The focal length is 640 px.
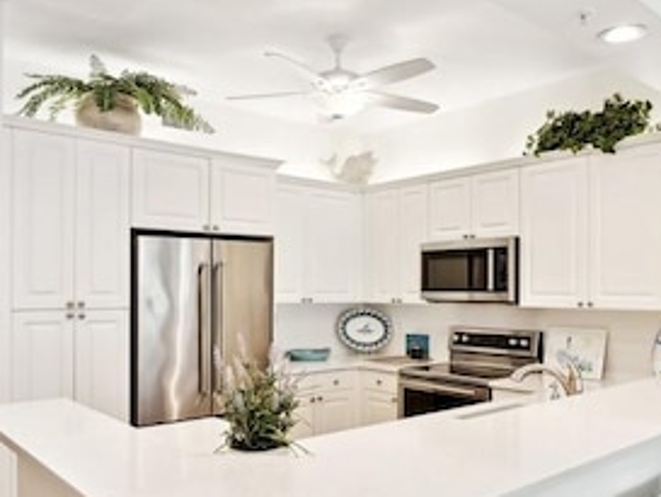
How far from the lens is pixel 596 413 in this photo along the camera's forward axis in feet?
6.98

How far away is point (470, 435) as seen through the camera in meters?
1.85

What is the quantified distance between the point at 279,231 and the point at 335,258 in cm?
55

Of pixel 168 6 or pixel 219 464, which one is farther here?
pixel 168 6

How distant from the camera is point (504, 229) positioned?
414 cm

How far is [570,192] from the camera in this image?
3.82 meters

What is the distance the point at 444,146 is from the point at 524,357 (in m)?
1.76

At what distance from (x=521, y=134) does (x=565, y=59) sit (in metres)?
0.70

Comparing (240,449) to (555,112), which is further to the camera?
(555,112)

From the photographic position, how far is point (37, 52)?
3744mm

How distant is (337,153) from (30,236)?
2.92 metres

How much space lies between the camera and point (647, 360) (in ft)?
12.4

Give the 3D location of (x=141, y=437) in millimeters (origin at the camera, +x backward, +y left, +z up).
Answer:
(-1812, 542, -547)

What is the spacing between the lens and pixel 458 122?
493cm

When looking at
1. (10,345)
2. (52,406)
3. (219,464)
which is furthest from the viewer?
(10,345)

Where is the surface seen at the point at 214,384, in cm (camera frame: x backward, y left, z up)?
(-373, 68, -81)

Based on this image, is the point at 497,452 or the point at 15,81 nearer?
the point at 497,452

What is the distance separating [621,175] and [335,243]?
6.90ft

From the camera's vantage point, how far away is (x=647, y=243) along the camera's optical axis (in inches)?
136

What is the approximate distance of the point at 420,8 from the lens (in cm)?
321

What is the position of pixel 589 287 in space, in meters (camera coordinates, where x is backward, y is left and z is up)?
(-3.70, -1.50, -0.23)

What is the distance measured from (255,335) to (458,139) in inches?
86.1

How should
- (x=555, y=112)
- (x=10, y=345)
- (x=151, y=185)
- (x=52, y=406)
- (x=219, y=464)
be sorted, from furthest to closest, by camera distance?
1. (x=555, y=112)
2. (x=151, y=185)
3. (x=10, y=345)
4. (x=52, y=406)
5. (x=219, y=464)
